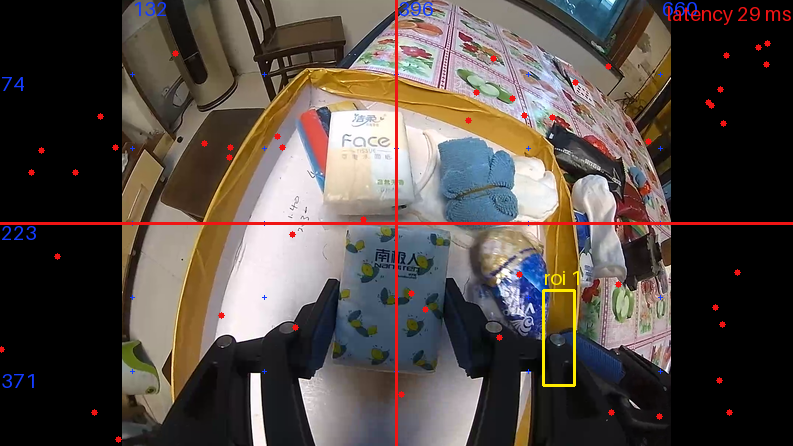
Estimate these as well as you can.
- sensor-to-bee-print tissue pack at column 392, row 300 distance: 4 inches
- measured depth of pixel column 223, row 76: 41 inches
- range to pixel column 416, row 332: 4 inches
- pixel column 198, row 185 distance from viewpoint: 17 inches
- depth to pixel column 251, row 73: 50 inches
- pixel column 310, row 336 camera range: 3 inches
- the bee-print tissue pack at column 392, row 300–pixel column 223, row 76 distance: 76 inches
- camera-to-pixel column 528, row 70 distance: 12 inches
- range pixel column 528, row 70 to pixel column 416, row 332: 19 inches
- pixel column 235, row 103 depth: 46 inches
